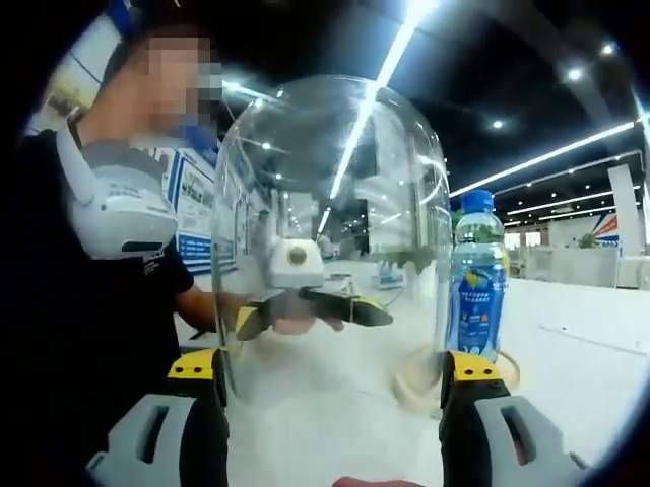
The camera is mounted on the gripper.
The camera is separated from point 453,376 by 2.6 inches.
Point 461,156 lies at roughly 115.3 inches from the camera.
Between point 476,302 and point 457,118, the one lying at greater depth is point 457,118.
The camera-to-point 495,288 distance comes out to 6.5 inches.
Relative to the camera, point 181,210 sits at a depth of 65.9 inches.
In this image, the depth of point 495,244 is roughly 6.7 inches.
